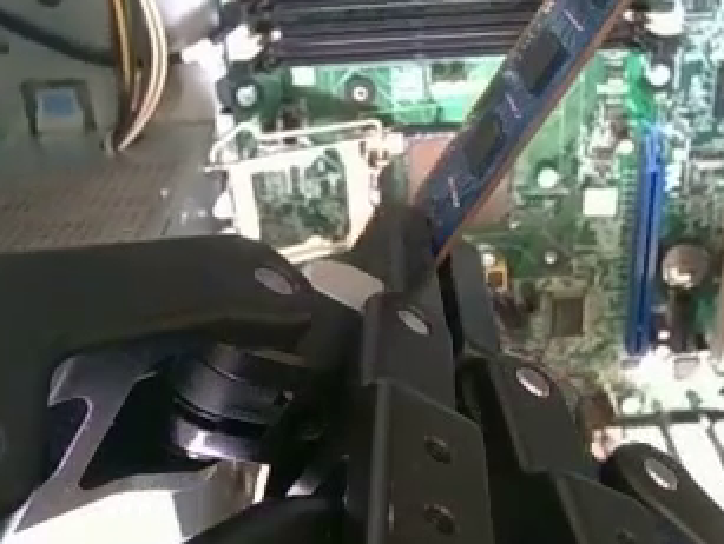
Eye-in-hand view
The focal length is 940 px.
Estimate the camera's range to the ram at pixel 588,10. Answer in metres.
0.142

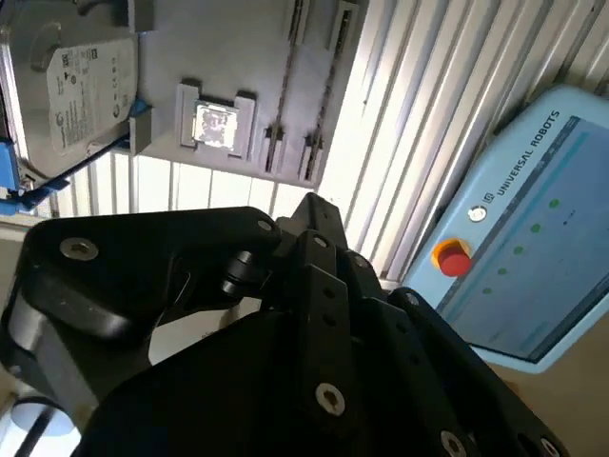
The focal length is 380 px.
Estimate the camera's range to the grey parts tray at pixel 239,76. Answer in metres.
0.312

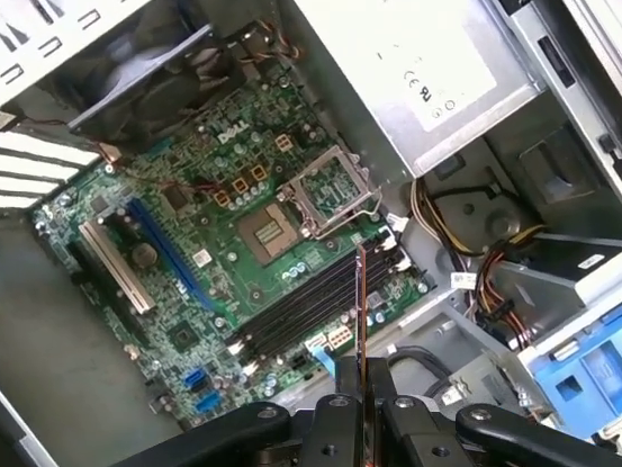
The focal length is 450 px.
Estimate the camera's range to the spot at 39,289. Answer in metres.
0.340

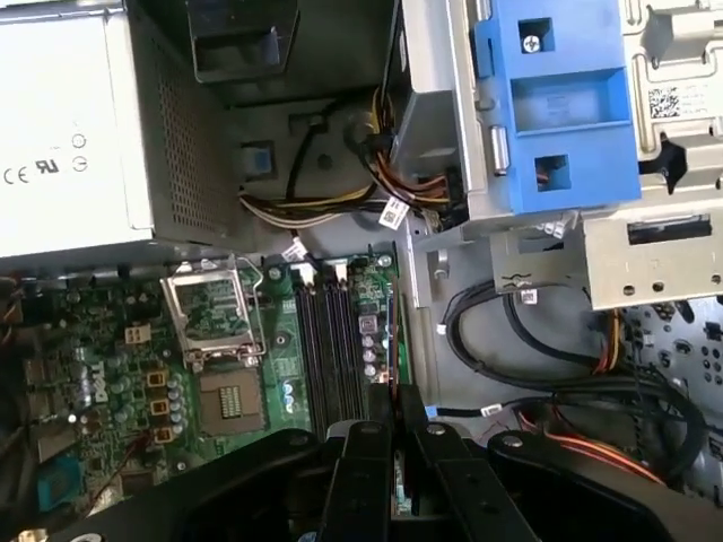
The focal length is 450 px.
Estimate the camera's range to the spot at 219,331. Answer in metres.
0.289

